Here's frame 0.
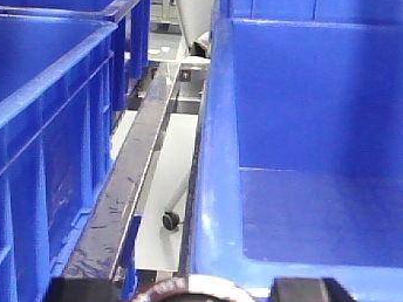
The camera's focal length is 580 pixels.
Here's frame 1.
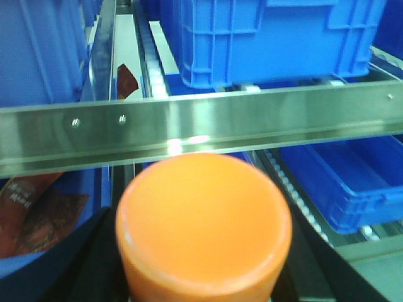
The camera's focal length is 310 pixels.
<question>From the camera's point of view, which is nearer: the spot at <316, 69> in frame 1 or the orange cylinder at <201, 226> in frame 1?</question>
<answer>the orange cylinder at <201, 226> in frame 1</answer>
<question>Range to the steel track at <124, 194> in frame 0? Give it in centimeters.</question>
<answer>55.2 cm</answer>
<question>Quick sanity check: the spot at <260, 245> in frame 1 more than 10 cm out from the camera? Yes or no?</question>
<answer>no</answer>
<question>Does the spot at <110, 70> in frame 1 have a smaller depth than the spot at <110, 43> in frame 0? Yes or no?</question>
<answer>yes</answer>
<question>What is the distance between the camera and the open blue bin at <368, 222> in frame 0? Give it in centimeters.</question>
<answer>56.2 cm</answer>
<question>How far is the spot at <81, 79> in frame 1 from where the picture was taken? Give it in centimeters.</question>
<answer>45.6 cm</answer>
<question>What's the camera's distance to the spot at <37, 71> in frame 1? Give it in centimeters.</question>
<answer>37.8 cm</answer>
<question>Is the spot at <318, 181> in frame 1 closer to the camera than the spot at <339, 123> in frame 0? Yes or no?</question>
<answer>no</answer>
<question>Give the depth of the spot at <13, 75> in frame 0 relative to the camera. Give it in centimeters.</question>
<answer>62.3 cm</answer>
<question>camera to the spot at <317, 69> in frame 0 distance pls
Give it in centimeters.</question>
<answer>60.0 cm</answer>
